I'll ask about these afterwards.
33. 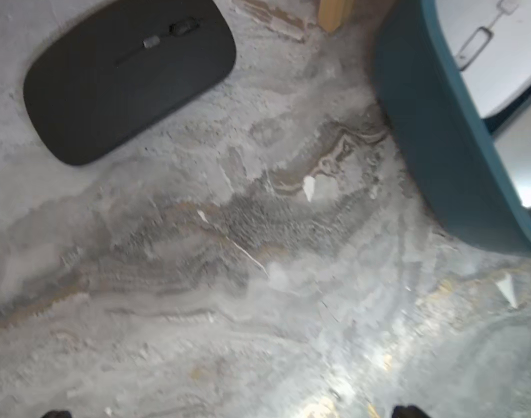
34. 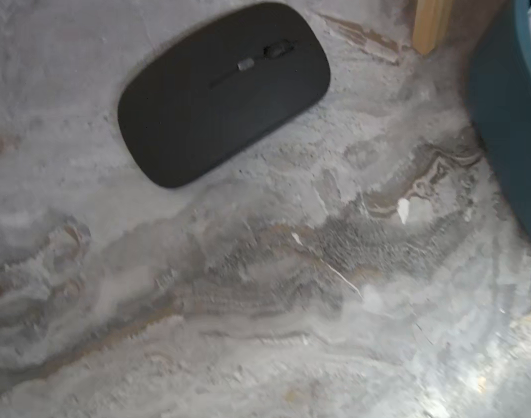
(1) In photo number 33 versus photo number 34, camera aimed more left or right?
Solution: right
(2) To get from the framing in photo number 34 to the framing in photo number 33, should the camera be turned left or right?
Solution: right
